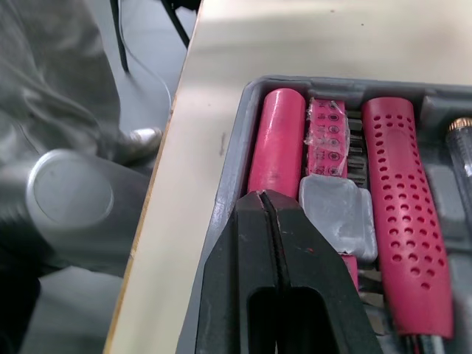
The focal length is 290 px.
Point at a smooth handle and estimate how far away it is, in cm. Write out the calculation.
Position in the image: (276, 140)
Edges: (257, 138), (303, 146)
Size in pixels = sqrt((303 - 257)^2 + (146 - 138)^2) = 47 px
Actual size ≈ 1.9 cm
Distance from the camera = focal length * actual size / size in pixels = 290 * 1.9 / 47 = 11.7 cm
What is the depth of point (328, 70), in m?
0.156
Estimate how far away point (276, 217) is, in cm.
7.7
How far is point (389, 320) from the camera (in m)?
0.089
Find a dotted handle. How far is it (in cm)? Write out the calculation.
Position in the image: (401, 214)
Edges: (375, 229), (438, 220)
Size in pixels = sqrt((438 - 375)^2 + (229 - 220)^2) = 64 px
Actual size ≈ 2.0 cm
Distance from the camera = focal length * actual size / size in pixels = 290 * 2.0 / 64 = 9.1 cm
